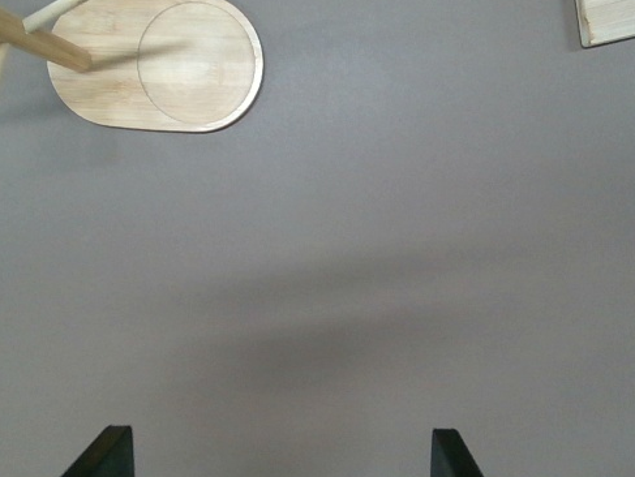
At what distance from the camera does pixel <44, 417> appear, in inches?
22.9 inches
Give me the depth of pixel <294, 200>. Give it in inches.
21.4 inches
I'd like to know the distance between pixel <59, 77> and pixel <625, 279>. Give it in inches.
25.3 inches
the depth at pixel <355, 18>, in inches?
20.2 inches
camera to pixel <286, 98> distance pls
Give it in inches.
20.7 inches
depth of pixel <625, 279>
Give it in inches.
22.0 inches
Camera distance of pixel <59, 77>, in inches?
20.2 inches
